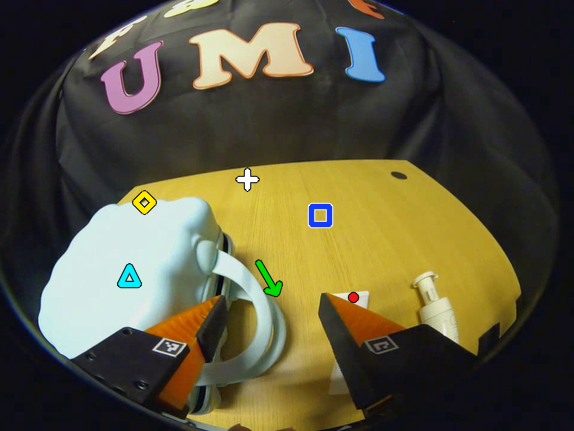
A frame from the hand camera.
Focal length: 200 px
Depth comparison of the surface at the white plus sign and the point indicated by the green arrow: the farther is the surface at the white plus sign.
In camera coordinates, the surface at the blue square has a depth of 38.6 cm.
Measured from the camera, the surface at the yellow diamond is 50.0 cm away.
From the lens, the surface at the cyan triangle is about 11.2 cm away.
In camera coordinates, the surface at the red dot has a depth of 22.5 cm.
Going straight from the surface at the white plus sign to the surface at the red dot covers 45.7 cm.
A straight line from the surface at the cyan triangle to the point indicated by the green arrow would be 19.1 cm long.
